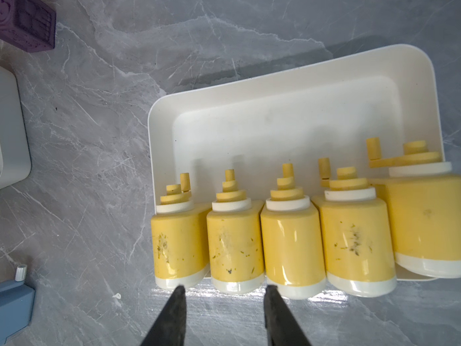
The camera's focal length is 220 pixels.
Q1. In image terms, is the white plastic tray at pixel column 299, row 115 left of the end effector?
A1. No.

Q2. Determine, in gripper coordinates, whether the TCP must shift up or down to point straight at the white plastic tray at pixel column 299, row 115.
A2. up

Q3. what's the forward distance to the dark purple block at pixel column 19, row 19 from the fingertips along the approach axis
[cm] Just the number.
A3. 29

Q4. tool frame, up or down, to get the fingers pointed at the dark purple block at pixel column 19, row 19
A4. up

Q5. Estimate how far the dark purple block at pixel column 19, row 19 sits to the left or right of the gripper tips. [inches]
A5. left by 11

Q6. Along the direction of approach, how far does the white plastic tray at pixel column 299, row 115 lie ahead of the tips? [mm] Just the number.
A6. 185

